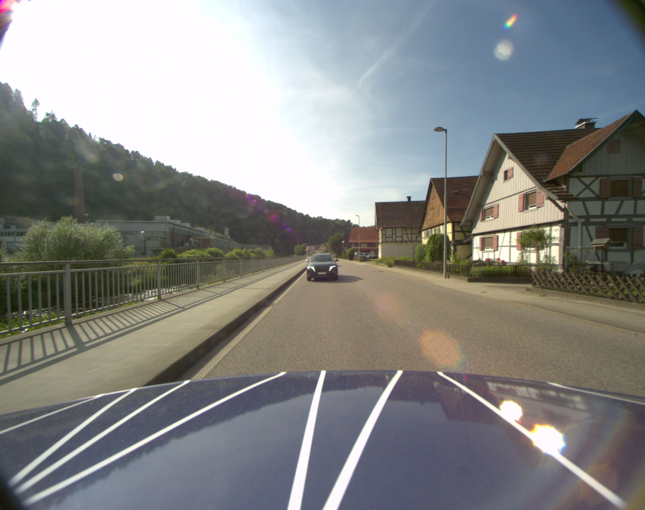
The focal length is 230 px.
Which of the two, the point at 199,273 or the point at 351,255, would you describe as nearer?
the point at 199,273

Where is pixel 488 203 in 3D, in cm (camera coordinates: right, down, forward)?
(1321, -432, 1813)

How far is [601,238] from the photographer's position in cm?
1143

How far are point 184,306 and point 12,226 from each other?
12069 cm

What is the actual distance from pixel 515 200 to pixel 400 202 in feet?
84.9

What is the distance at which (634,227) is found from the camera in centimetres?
1130

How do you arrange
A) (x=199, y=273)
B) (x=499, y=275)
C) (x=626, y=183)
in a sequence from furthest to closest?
(x=626, y=183)
(x=499, y=275)
(x=199, y=273)

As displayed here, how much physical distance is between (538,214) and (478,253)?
21.8 ft

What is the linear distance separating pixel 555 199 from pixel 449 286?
23.8 ft

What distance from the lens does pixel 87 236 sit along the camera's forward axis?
3158 centimetres

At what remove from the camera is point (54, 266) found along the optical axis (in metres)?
29.5

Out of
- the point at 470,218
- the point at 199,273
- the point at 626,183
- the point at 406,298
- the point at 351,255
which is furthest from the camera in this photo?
the point at 351,255

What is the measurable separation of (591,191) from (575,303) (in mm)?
9890

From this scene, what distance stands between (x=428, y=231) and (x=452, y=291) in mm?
22678

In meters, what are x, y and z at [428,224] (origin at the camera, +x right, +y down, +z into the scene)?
(13.65, -4.33, 29.58)

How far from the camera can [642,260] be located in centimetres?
1134

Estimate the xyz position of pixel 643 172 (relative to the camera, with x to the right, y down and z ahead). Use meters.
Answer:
(15.85, -4.22, 11.24)

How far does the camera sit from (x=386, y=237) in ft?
123

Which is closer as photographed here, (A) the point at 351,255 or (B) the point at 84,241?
(B) the point at 84,241

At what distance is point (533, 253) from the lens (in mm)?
13613

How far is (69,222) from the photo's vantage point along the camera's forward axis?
1319 inches

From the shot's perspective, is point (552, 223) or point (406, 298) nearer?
point (406, 298)

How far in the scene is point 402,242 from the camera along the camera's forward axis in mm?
36796
